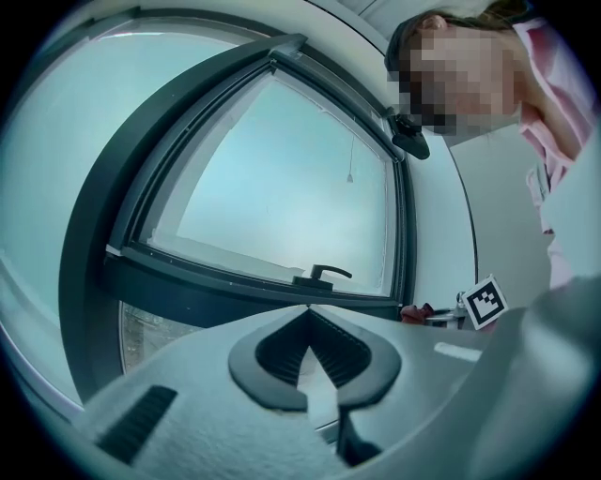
estimated depth of the surface at (354, 118)	50 centimeters
the surface at (187, 164) or the surface at (320, 140) farther away	the surface at (320, 140)
depth to the surface at (232, 315)	22 centimeters
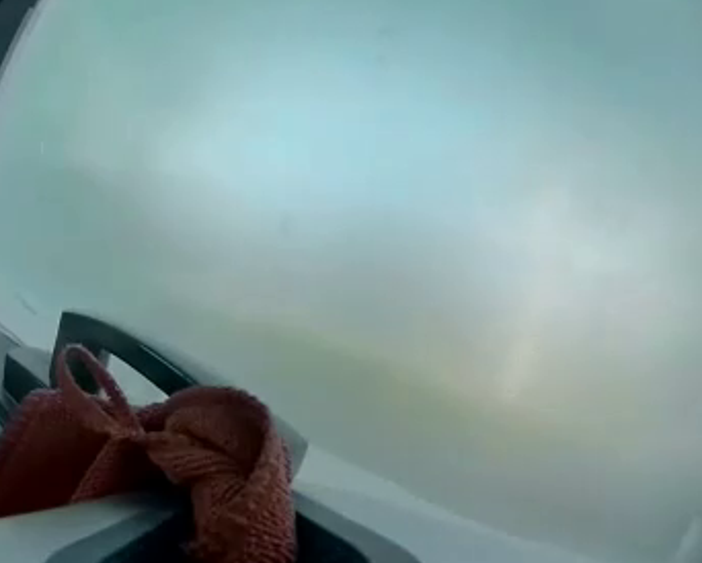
estimated depth of the surface at (456, 442)	11 centimeters
the surface at (259, 448) or the surface at (245, 50) farther away	the surface at (245, 50)
depth to the surface at (354, 529)	6 centimeters
